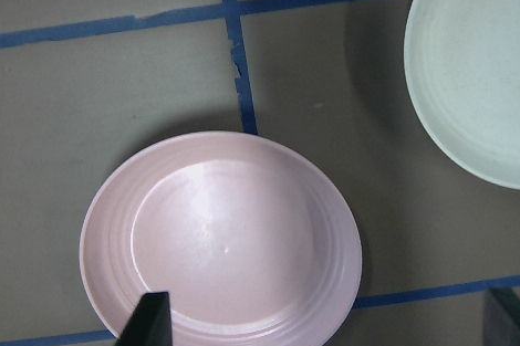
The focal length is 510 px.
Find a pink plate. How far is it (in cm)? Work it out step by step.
Position in the image: (218, 219)
Opposite edges: (106, 181), (338, 326)
Apparent size = sqrt((338 - 106)^2 + (326 - 181)^2) = 274 px
Actual size: about 19.9 cm
Depth = focal length * actual size / apparent size = 510 * 19.9 / 274 = 37.0 cm
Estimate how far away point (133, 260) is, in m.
0.379
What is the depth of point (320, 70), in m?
0.338
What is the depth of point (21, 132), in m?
0.349
